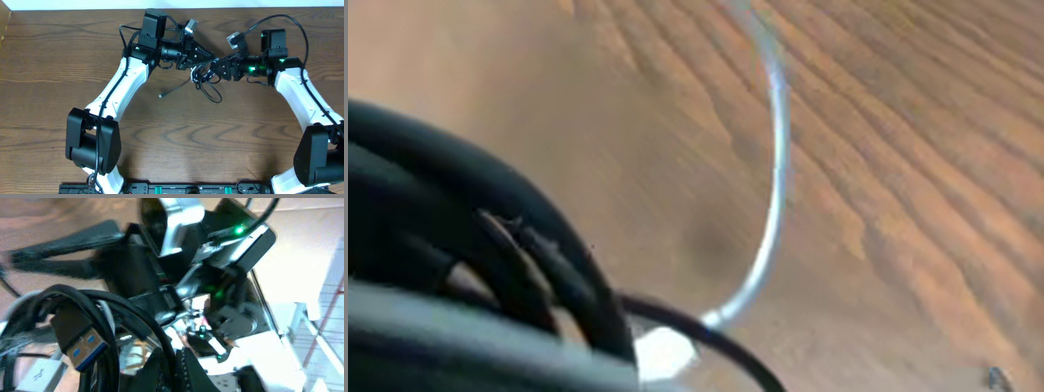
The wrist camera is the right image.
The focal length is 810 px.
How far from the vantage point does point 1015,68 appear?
28.4 cm

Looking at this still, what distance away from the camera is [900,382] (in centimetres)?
26.6

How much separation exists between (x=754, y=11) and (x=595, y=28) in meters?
0.108

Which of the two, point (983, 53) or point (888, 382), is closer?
point (888, 382)

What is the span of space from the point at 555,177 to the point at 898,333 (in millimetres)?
209

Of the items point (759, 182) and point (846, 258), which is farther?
point (759, 182)

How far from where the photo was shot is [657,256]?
355 mm

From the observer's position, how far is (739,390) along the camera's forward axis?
304mm

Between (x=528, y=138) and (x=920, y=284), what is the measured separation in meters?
0.247

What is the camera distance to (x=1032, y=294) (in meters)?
0.250

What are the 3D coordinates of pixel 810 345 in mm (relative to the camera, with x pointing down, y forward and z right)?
(55, 292, 42)

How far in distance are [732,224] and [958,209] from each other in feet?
0.318

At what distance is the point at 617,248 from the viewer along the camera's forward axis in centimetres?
37.2

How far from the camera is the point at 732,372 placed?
0.308 meters

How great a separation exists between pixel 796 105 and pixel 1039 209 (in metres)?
0.115

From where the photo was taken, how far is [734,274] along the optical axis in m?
0.326

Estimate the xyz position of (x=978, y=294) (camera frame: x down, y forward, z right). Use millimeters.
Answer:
(33, 261, 93)

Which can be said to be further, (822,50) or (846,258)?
(822,50)

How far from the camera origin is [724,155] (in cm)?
35.4

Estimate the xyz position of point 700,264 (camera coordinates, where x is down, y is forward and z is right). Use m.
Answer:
(0.029, 0.338, 0.002)

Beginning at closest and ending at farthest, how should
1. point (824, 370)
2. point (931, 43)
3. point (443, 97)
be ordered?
point (824, 370) → point (931, 43) → point (443, 97)

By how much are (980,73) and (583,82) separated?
218 mm

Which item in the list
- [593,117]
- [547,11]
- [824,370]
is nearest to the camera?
[824,370]
